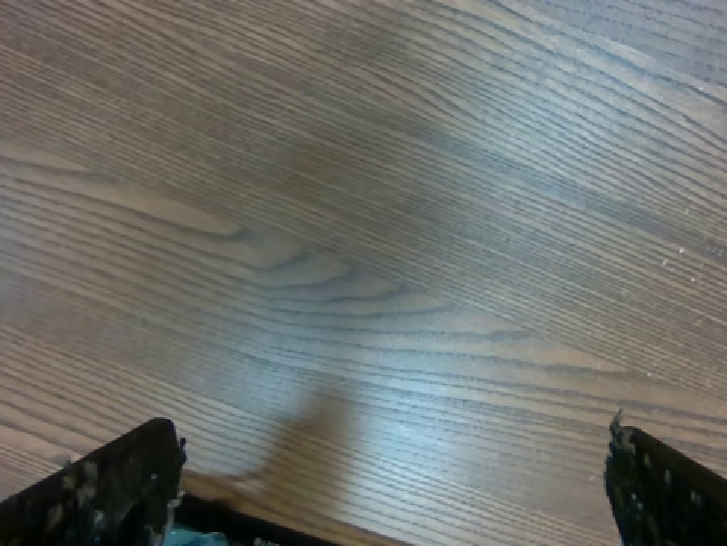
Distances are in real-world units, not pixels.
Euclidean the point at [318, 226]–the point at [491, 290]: 10.9 cm
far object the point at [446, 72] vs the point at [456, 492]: the point at [456, 492]
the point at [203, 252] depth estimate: 30.4 cm
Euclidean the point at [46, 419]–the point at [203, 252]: 17.6 cm
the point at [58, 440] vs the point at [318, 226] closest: the point at [318, 226]
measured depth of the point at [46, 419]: 35.6 cm
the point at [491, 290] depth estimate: 29.0 cm
